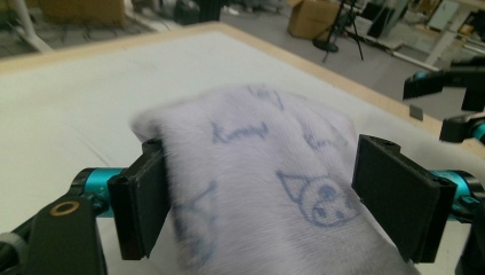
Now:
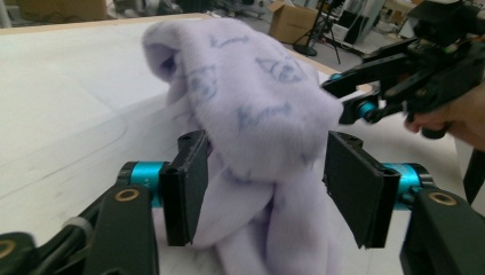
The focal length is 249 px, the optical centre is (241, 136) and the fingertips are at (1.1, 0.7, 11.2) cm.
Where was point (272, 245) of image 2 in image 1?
out of view
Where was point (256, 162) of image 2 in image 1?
out of view
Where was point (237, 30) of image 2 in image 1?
[252, 111]
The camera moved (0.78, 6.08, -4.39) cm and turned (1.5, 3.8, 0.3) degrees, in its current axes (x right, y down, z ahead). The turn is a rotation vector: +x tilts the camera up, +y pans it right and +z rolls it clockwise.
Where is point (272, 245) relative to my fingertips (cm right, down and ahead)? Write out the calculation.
Match in image 1: out of view, so can't triangulate
Depth ~ 13.5 cm
Right of the camera = (x - centre x) * depth / focal length = (272 - 241) * 13.5 / 249 = 1.7 cm
Down from the camera = (y - centre y) * depth / focal length = (245 - 136) * 13.5 / 249 = 5.9 cm
From the fingertips = (right, down, depth) - fingertips = (1.7, 5.9, 13.5) - (1.1, 0.7, 11.2) = (0.6, 5.2, 2.3) cm
Would closing now pinch that exact spot? no
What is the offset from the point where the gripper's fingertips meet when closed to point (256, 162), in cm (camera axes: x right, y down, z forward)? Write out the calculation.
Match in image 1: out of view, so can't triangulate
Depth ~ 12.8 cm
Right of the camera = (x - centre x) * depth / focal length = (256 - 241) * 12.8 / 249 = 0.8 cm
Down from the camera = (y - centre y) * depth / focal length = (162 - 136) * 12.8 / 249 = 1.3 cm
From the fingertips = (right, down, depth) - fingertips = (0.8, 1.3, 12.8) - (1.1, 0.7, 11.2) = (-0.3, 0.6, 1.6) cm
Would closing now pinch that exact spot? maybe
